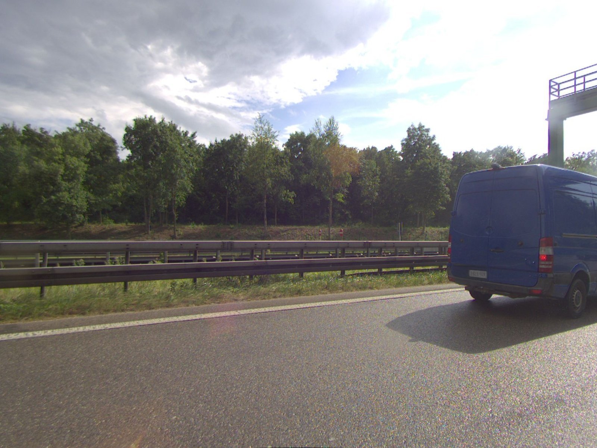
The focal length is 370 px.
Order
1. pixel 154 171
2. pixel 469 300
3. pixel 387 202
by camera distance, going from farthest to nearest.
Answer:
pixel 387 202 > pixel 154 171 > pixel 469 300

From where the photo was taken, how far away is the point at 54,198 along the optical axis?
39.3 metres

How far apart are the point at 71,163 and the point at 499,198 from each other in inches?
1816

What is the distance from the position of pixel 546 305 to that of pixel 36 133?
5830 centimetres

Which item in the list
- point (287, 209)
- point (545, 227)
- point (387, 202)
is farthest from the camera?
point (387, 202)

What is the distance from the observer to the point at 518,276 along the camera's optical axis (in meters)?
5.90

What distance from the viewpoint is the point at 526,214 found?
19.3ft

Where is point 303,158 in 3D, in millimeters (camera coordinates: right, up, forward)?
(839, 11474, 66949)

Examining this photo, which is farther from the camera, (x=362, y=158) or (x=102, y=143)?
(x=362, y=158)

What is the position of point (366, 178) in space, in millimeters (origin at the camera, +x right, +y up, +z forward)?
(12516, 8019, 67551)

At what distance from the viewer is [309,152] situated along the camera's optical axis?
177 ft

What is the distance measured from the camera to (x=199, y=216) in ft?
236

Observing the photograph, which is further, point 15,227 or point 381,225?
point 381,225

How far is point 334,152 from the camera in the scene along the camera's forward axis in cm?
5101

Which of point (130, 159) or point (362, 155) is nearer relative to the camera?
point (130, 159)

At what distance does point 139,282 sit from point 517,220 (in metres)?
7.47

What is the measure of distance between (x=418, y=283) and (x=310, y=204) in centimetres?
6136

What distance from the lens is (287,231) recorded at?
55.4 meters

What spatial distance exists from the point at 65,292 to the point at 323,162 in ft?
155

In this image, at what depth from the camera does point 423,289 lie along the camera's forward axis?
891cm

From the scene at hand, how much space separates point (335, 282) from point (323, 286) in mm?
379

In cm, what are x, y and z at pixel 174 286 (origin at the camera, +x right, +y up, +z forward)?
(-276, -133, 816)

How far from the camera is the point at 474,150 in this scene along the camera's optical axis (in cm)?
7937
